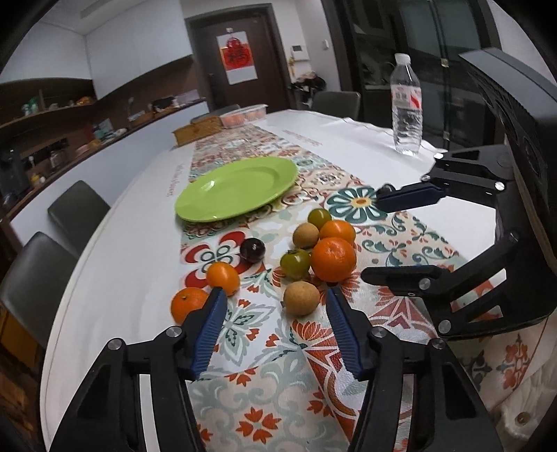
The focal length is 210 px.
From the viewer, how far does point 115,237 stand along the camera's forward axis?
0.362 metres

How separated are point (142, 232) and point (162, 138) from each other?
1822 mm

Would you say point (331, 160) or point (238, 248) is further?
point (331, 160)

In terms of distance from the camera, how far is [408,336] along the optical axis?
12.8 centimetres

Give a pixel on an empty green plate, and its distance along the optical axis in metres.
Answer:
(237,188), 0.368 metres

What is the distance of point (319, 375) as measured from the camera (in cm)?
12.5

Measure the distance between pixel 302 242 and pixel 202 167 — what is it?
455 millimetres

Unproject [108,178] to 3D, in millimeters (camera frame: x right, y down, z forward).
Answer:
(-1218, -418, 1163)

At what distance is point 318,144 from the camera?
0.493 meters

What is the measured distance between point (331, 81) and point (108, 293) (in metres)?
2.370

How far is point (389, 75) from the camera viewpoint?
1997 mm

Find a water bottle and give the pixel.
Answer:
(406,108)

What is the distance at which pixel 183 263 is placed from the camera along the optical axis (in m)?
0.250

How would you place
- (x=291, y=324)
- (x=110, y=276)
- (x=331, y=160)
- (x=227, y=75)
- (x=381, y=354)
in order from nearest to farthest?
1. (x=381, y=354)
2. (x=291, y=324)
3. (x=110, y=276)
4. (x=331, y=160)
5. (x=227, y=75)

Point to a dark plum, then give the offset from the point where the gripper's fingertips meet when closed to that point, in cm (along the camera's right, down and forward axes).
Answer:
(252, 250), offset (-2.3, -2.0, 8.3)

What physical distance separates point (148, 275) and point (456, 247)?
378mm

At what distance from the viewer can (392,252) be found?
193 mm

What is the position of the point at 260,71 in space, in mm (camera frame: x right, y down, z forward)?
(-184, -1909, 1941)

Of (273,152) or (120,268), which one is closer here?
(120,268)

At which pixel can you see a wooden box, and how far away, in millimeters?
[197, 130], 966 millimeters

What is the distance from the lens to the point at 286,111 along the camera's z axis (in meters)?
1.153
